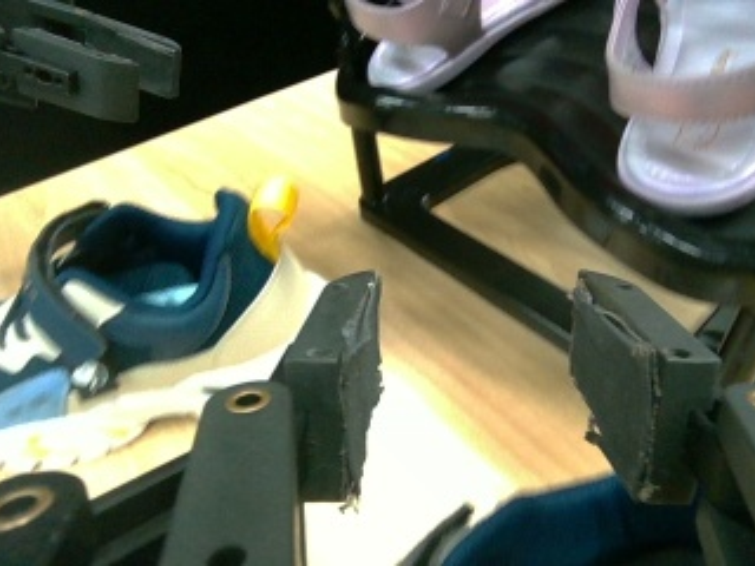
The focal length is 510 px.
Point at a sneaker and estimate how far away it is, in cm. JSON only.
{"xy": [43, 383], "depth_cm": 22.1}
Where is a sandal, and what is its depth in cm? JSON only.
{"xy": [711, 102], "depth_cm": 14.7}
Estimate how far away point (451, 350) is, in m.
0.279
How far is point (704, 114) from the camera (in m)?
0.150
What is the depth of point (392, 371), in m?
0.271
